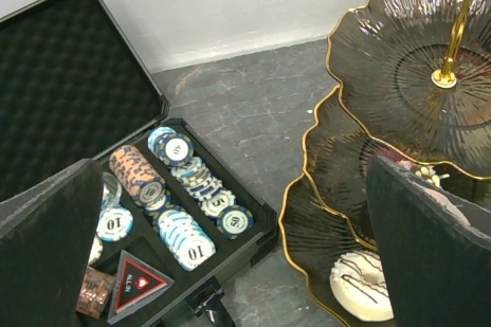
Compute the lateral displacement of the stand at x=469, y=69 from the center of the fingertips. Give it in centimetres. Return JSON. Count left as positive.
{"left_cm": -16.4}
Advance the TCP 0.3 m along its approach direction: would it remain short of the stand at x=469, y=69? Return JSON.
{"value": false}
